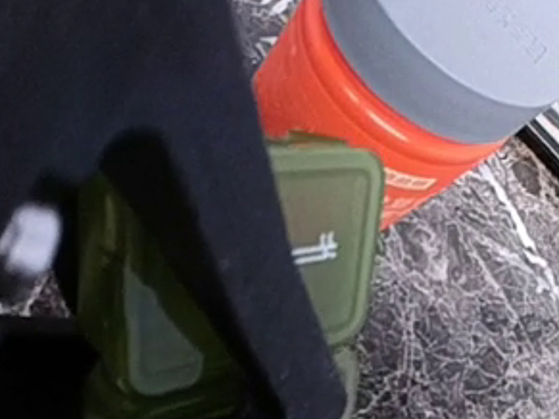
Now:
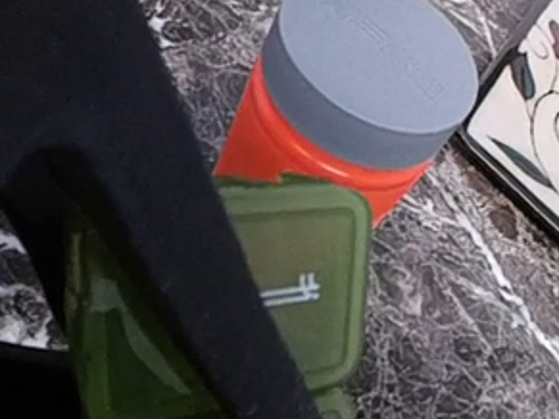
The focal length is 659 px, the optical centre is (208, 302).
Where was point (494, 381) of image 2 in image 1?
[520, 352]
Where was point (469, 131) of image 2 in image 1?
hidden
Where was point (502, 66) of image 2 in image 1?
hidden
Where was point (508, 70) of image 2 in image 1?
hidden
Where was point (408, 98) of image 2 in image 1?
[513, 61]
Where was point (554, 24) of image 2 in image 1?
out of view
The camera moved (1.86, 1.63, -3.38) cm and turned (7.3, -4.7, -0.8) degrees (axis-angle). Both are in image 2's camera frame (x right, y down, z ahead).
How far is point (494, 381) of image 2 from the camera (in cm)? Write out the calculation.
Same point in image 1: (520, 352)
Lens distortion: too large to triangulate
Depth by eye ~ 24.0 cm
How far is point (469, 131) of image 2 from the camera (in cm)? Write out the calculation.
Same point in image 1: hidden, so can't triangulate
Depth by eye ~ 25.8 cm
